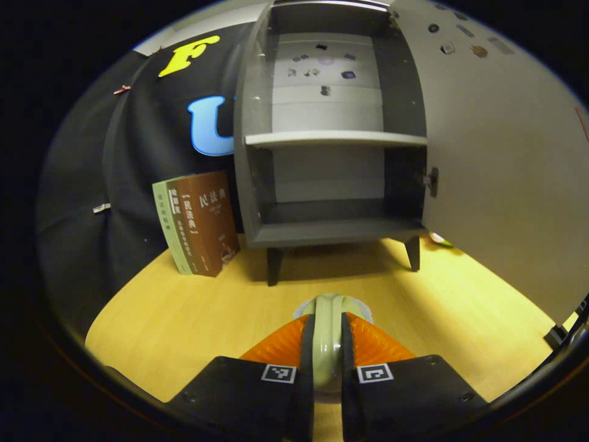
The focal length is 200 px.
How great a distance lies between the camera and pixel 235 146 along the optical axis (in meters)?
0.30

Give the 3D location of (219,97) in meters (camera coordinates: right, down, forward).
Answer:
(-0.329, -0.557, 0.607)

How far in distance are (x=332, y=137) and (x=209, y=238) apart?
38.5 centimetres

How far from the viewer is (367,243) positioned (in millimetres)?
560

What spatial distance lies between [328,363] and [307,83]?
72.7cm

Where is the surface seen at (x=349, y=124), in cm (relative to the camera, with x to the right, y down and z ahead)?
(16.1, -34.8, 53.5)

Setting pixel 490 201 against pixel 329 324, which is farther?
pixel 490 201

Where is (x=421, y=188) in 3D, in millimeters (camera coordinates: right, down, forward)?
(263, -80, 345)

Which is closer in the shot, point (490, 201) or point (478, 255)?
point (490, 201)

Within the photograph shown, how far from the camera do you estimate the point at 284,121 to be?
1.772 ft

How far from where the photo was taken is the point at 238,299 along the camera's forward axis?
0.38 m

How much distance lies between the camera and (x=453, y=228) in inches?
9.60

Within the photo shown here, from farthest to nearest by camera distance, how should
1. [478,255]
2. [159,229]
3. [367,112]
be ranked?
1. [159,229]
2. [367,112]
3. [478,255]

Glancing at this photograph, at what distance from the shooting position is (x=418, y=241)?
0.36 m

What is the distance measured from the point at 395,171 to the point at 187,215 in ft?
1.84

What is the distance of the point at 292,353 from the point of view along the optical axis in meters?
0.08

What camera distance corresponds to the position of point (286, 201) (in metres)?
0.63

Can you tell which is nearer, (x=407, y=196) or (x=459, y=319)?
(x=459, y=319)

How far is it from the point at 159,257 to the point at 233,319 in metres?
0.46

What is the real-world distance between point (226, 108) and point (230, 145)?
18.1 centimetres

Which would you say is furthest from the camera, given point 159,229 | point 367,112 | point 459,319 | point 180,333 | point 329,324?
point 159,229

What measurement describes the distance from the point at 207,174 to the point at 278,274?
0.33 metres

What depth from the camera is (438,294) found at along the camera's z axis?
29.7 cm
